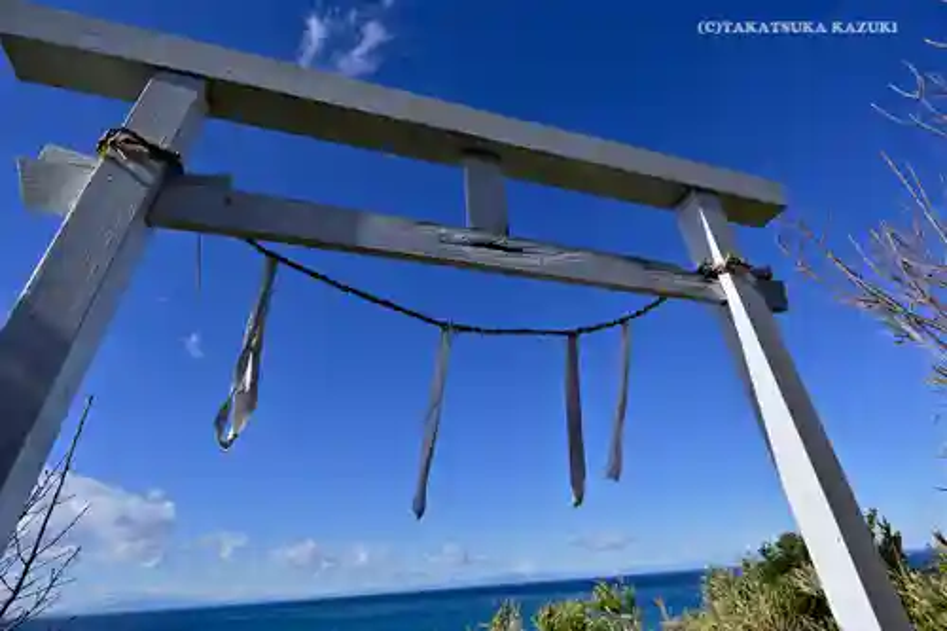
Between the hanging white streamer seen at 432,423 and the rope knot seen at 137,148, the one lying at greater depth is the hanging white streamer.
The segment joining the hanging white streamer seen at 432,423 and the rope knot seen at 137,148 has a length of 0.886 m.
